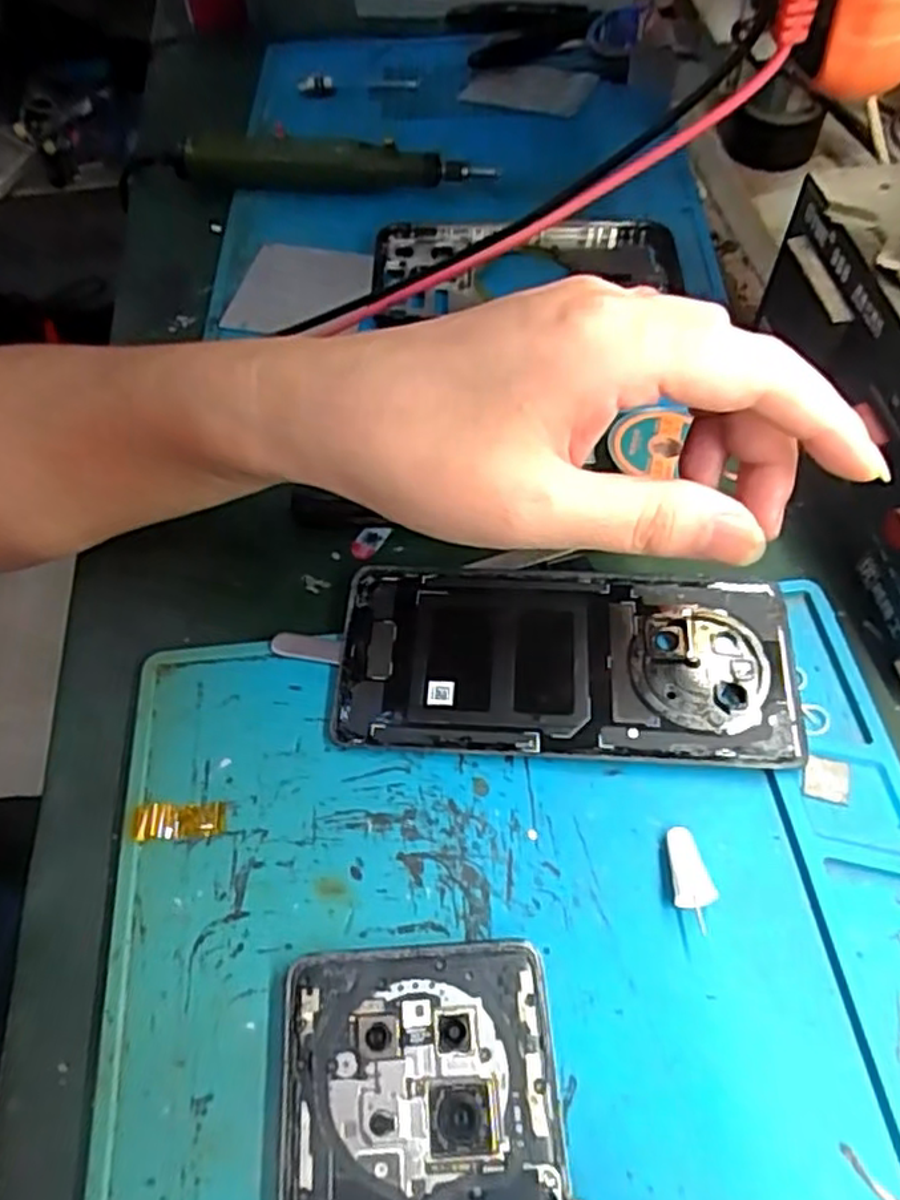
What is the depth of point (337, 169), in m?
0.433
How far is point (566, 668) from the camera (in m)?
0.276
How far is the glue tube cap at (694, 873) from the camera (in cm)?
24.1
